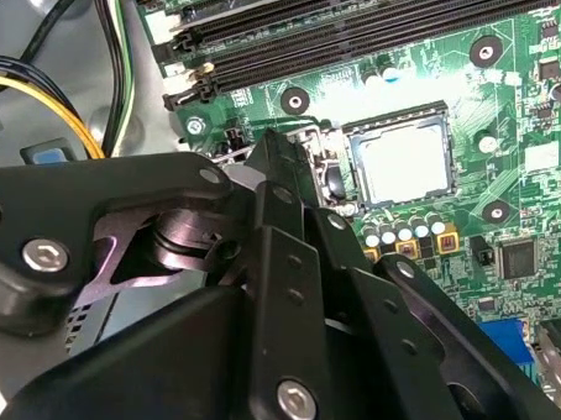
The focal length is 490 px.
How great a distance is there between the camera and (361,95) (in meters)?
0.200

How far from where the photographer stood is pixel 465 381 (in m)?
0.105

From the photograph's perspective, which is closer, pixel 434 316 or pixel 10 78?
pixel 434 316

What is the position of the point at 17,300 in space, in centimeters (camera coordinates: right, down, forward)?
(-3.6, 1.3, 6.5)

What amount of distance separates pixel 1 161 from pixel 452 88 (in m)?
0.208

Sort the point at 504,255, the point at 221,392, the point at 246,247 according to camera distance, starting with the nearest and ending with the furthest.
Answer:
the point at 221,392 → the point at 246,247 → the point at 504,255

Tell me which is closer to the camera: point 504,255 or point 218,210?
point 218,210

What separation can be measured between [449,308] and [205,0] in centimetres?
13.6

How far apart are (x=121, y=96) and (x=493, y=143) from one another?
6.04 inches

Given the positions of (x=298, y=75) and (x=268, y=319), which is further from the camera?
(x=298, y=75)

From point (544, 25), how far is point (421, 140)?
0.059 m

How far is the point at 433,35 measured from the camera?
18.4 centimetres

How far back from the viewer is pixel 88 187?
8.8 centimetres

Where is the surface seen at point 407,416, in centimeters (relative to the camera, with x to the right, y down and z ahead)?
(1.8, 3.0, 7.2)

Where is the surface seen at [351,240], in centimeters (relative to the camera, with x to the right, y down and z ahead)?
(1.8, 0.8, 12.6)

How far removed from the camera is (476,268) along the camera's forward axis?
0.807 ft

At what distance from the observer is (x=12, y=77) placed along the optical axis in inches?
5.92

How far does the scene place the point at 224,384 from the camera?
70 millimetres

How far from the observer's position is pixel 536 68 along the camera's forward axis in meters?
0.194

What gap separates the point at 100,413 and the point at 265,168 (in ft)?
0.314

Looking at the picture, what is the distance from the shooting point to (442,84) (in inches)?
7.79

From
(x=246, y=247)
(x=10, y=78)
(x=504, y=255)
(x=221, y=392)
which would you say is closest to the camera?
(x=221, y=392)

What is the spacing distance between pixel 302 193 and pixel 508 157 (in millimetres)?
120
